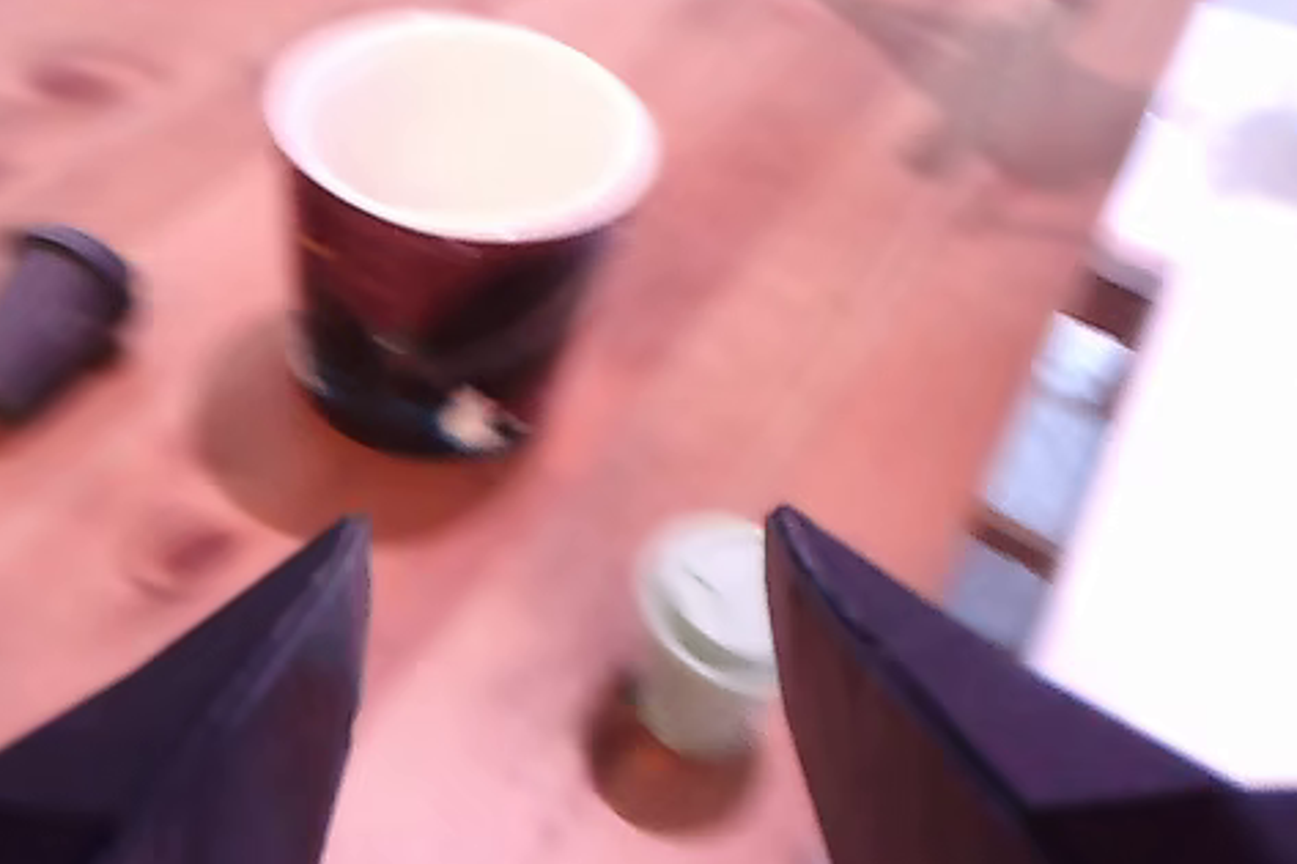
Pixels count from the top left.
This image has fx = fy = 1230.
The range from the camera to the cup near column 470, row 157 is 32 cm.
Taking its longest dimension, the cup near column 470, row 157 measures about 10 cm.
The real-world width of the cup near column 470, row 157 is close to 7 cm.
